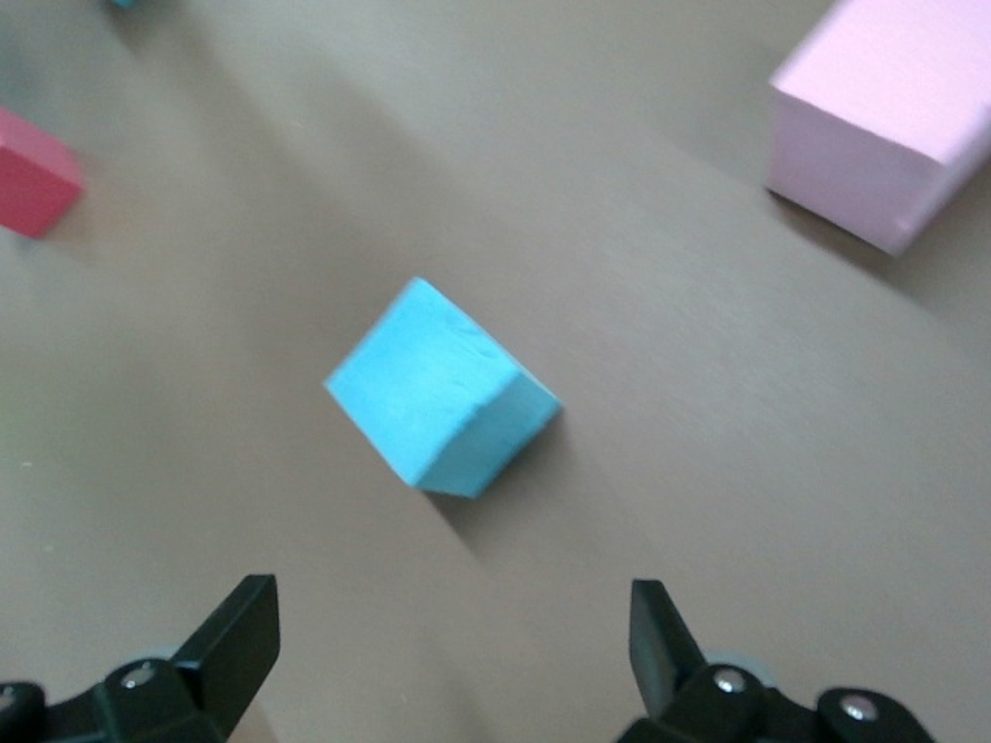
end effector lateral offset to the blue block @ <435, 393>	Left: 0.5 inches
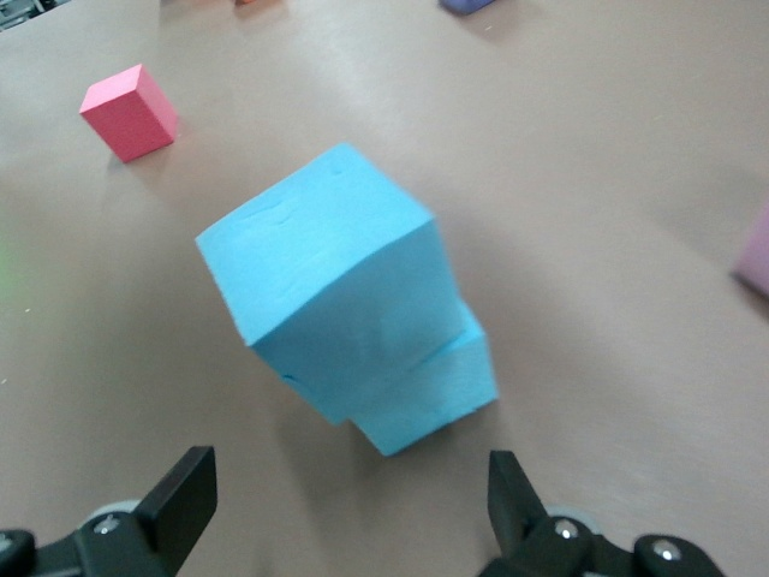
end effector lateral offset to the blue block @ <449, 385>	Right: 1.4 inches
